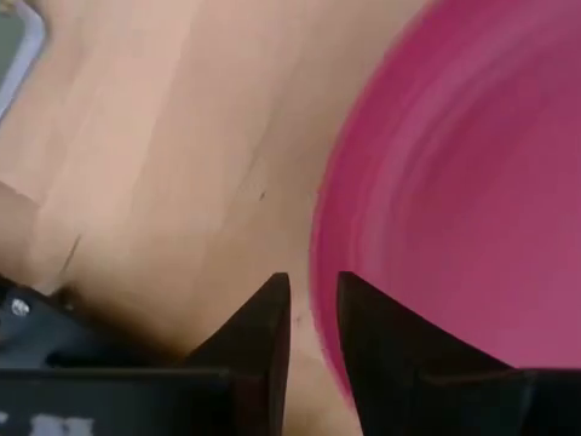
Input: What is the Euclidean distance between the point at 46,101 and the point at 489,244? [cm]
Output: About 22 centimeters.
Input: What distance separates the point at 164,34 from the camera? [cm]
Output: About 17 centimeters.
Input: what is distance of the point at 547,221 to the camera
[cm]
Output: About 16 centimeters.
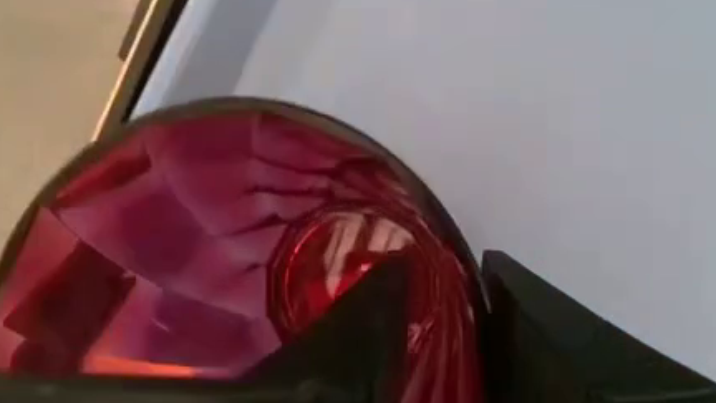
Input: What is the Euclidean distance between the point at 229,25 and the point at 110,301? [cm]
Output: About 12 centimeters.
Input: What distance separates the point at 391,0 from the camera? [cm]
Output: About 19 centimeters.
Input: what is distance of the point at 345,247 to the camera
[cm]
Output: About 10 centimeters.
